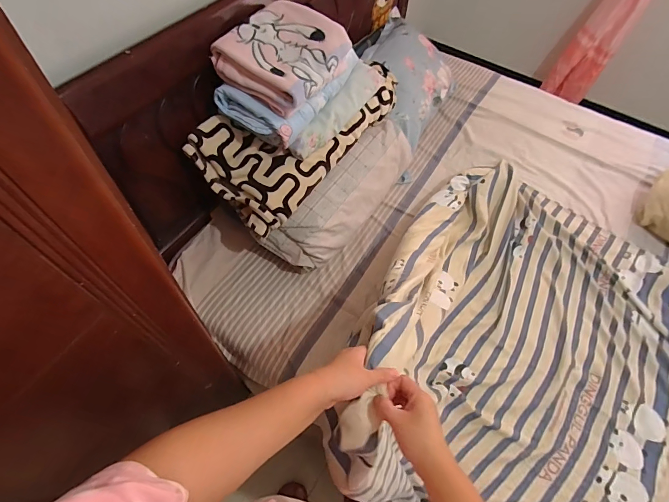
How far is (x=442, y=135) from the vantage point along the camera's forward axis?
4.953ft

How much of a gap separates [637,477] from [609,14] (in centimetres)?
195.1

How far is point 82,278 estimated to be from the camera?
1.060 ft

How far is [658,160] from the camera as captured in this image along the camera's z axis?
1506 millimetres

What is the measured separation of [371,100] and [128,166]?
73.6cm

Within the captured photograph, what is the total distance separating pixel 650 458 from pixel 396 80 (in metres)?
1.299

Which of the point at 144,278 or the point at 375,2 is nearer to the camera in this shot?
the point at 144,278

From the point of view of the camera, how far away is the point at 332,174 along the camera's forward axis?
43.16 inches

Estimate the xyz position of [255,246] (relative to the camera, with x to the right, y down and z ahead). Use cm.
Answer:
(-26.8, -1.9, 116.7)

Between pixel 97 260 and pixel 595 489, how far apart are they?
1.171 meters

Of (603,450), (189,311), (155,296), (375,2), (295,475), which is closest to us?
(155,296)

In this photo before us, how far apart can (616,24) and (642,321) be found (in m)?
1.495

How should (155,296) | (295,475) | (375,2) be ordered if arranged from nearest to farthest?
(155,296), (295,475), (375,2)

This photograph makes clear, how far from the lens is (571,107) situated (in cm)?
163.3

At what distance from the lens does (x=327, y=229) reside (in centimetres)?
106.1

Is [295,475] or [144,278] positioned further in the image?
[295,475]

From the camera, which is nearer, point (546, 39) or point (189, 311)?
point (189, 311)

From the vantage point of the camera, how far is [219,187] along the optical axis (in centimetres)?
99.9

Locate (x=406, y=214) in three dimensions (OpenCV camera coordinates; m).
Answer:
(0.255, -0.133, 1.289)

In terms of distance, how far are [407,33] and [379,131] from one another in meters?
0.529

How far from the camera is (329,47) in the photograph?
897 millimetres

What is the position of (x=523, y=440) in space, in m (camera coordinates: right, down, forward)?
(0.470, 0.472, 0.949)

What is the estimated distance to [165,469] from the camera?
0.353 meters
